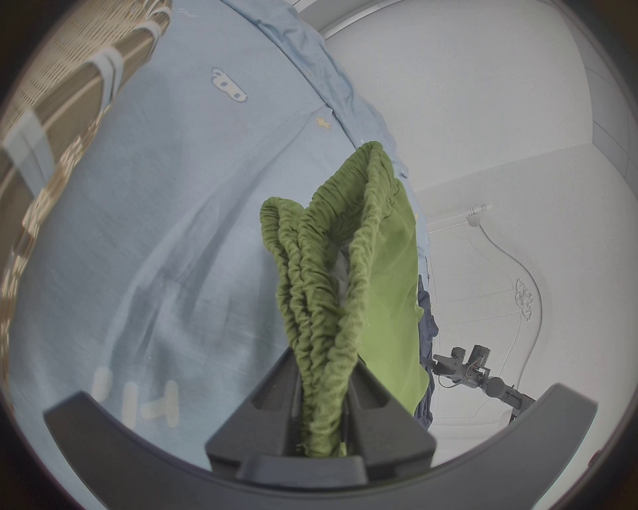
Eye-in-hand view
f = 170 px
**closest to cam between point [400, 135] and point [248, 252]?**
Point [248, 252]

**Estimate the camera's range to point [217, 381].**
7.3 centimeters

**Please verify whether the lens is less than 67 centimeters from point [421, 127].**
No

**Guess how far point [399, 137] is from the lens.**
116.6 centimeters

